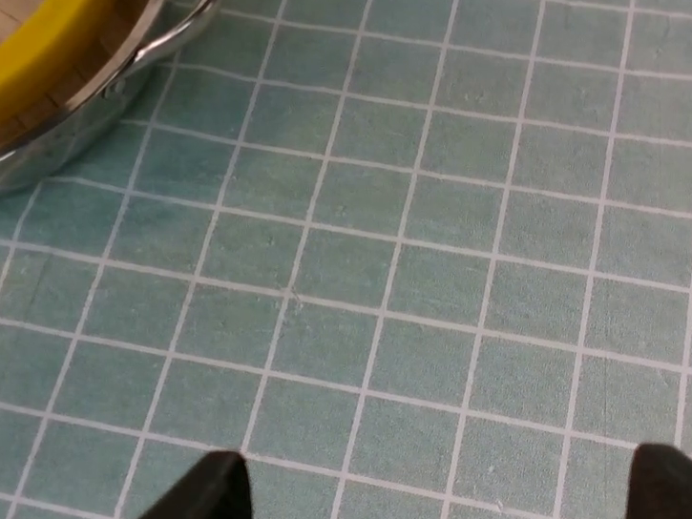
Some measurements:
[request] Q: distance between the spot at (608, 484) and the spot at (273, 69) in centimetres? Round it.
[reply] 28cm
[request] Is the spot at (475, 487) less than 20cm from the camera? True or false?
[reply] False
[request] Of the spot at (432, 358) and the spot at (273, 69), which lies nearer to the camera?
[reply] The spot at (432, 358)
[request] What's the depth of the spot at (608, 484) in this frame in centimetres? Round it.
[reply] 38cm
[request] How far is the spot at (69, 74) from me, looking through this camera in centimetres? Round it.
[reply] 43cm
